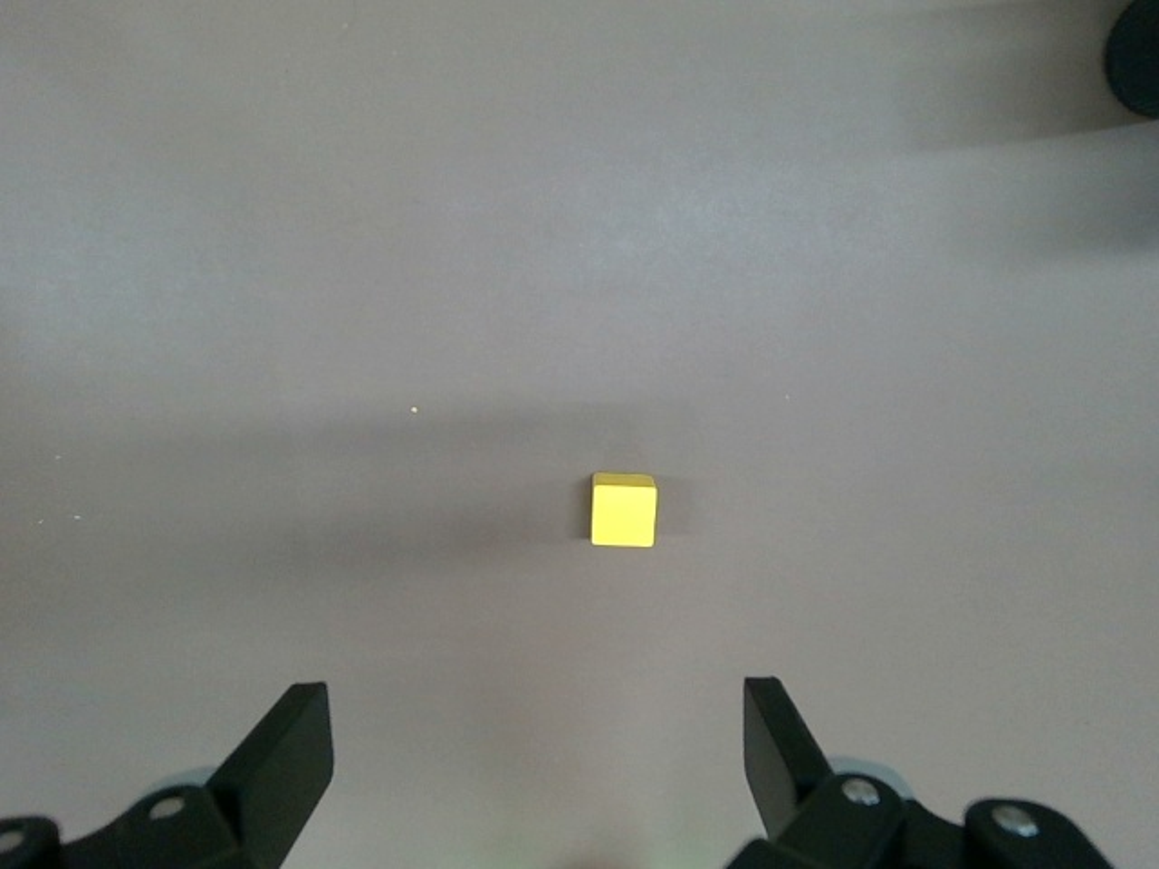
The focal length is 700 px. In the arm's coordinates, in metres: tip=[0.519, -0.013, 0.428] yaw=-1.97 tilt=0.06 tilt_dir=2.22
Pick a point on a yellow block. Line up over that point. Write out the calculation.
Yellow block: at (622, 496)
Going straight down, the gripper lands at: (581, 423)
Gap right in the image ≈ 0.032 m
Gap up in the image ≈ -0.052 m
Image right, in the arm's axes = (cos(yaw), sin(yaw)) = (cos(-1.97), sin(-1.97)) = (-0.389, -0.921)
Image up, in the arm's axes = (-sin(yaw), cos(yaw)) = (0.921, -0.389)
Move = gap right * image right + gap up * image up = 0.032 * (-0.389, -0.921) + (-0.052) * (0.921, -0.389) = (-0.060, -0.009) m
Goal = tip + move = (0.519, -0.013) + (-0.060, -0.009) = (0.459, -0.022) m
Distance to move = sqrt((-0.060)^2 + (-0.009)^2) = 0.061 m
Lined up before the move (within 0.02 m)? 0.061 >= 0.02, so no
